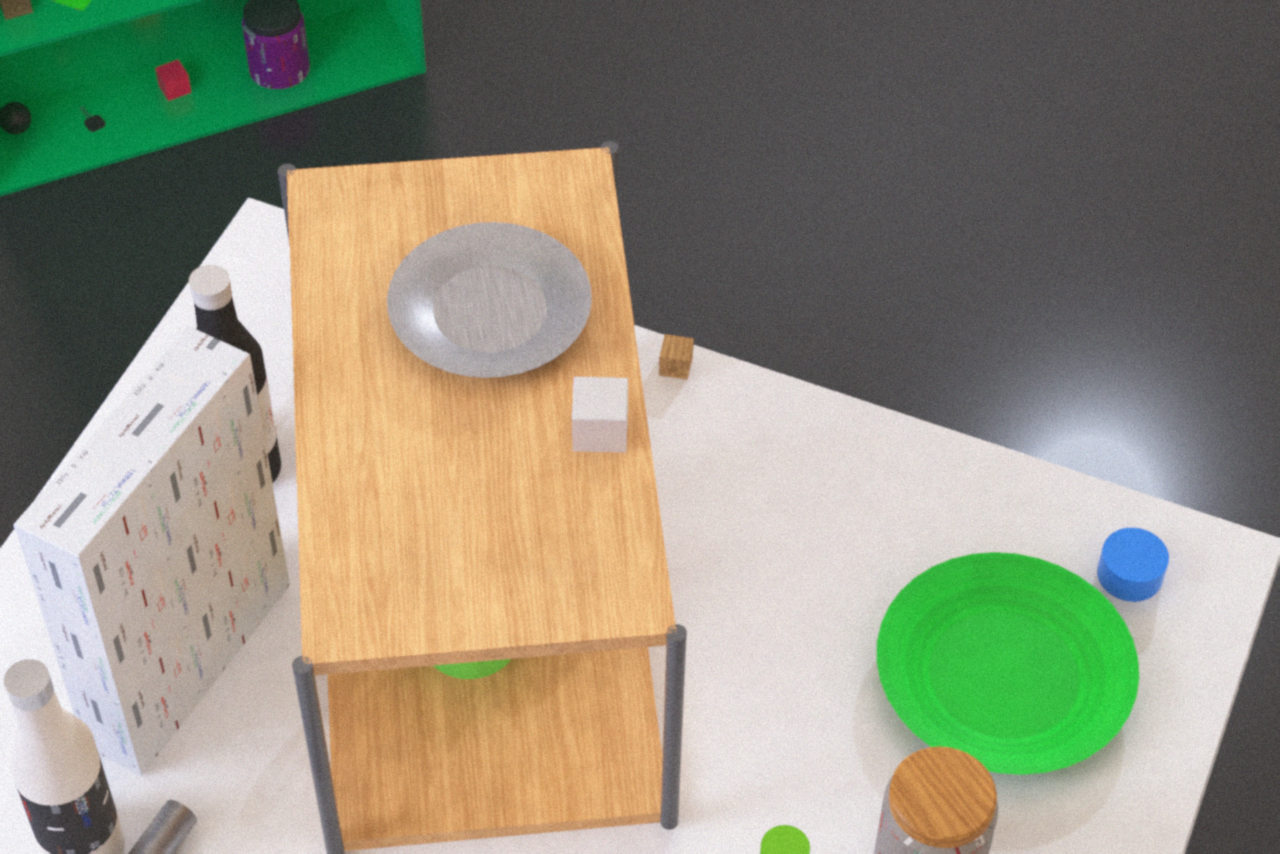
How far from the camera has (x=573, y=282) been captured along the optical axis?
1837 mm

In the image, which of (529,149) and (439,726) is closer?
(439,726)

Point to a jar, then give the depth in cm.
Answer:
[938,805], 174.1 cm

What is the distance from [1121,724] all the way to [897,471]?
295mm

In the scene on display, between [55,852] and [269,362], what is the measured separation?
1.636 feet

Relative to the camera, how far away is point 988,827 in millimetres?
1749

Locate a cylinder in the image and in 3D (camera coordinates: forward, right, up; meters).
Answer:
[1132,564], at (1.982, 0.385, -0.107)

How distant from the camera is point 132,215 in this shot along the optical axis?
326.0cm

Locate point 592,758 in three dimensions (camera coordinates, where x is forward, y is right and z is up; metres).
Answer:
(1.886, -0.035, -0.246)

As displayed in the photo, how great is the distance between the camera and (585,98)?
11.146 feet

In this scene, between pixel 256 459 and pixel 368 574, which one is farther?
pixel 256 459

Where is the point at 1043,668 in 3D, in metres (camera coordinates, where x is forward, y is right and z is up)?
(1.951, 0.310, -0.186)

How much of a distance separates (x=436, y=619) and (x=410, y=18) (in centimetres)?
184.1

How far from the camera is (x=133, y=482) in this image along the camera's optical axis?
5.575 feet

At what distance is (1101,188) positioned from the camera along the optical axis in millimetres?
3306

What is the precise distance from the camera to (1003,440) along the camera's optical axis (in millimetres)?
3051

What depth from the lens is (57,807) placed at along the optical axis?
5.730ft

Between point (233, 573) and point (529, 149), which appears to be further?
point (529, 149)

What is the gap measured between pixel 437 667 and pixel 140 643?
9.50 inches
